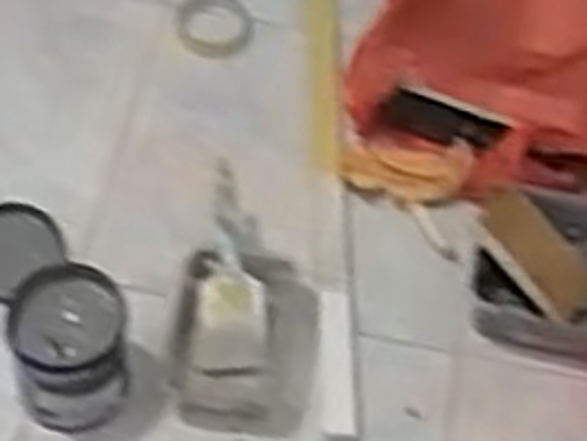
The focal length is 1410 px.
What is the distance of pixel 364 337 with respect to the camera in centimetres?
143.3

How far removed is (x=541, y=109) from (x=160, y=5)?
1.566ft

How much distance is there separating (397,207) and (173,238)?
0.823 ft

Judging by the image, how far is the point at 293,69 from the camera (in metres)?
1.629

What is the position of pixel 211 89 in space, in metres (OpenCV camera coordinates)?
(-0.095, -0.151, 1.625)

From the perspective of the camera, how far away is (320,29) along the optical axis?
1.671 meters

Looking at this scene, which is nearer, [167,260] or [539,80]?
[167,260]

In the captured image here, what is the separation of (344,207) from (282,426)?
0.881ft

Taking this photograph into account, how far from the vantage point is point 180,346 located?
4.636 feet

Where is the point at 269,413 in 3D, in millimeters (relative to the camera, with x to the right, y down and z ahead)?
(-24, 187, 1377)

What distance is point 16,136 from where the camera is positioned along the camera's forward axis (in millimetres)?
1539

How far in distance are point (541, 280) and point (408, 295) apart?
138mm

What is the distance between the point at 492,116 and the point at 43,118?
1.611 feet

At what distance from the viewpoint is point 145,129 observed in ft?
5.021

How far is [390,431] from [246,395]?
0.145 m

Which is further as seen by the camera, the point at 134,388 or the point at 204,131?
the point at 204,131

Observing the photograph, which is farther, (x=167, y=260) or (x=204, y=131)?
(x=204, y=131)

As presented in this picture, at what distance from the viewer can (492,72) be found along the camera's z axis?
5.379 ft

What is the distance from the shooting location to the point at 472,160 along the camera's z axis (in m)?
1.508

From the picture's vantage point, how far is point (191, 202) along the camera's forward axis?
1.472 m

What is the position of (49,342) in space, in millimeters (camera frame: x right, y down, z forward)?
(-219, 109, 1275)
